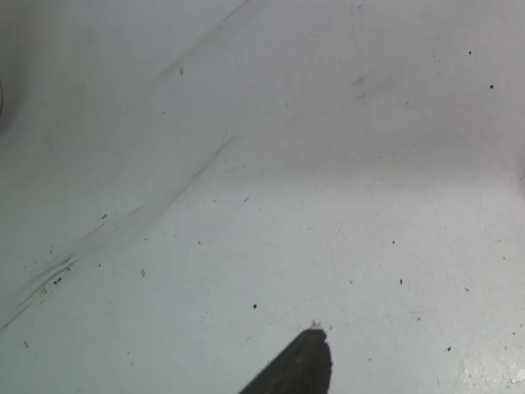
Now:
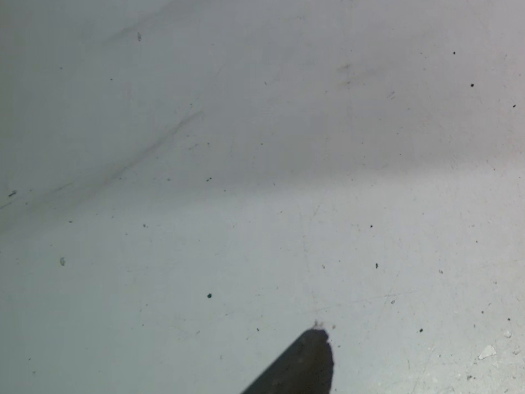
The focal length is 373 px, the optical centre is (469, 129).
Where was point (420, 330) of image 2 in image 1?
[448, 348]
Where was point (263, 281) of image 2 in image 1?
[297, 293]
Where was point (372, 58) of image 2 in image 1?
[383, 68]
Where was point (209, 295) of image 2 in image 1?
[255, 305]
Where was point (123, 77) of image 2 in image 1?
[171, 110]
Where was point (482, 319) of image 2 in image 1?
[514, 340]
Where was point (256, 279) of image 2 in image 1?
[292, 292]
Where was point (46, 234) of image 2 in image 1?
[129, 249]
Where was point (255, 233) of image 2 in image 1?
[288, 248]
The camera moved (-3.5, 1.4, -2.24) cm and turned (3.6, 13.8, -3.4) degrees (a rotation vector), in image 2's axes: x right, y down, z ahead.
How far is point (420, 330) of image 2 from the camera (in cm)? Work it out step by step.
Match in image 1: (448, 348)
Lens distortion: small, but non-square pixels can throw off triangulation
Depth: about 19.5 cm
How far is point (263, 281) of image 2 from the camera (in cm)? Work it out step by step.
Match in image 1: (297, 293)
Lens distortion: small, but non-square pixels can throw off triangulation
Depth: about 18.1 cm
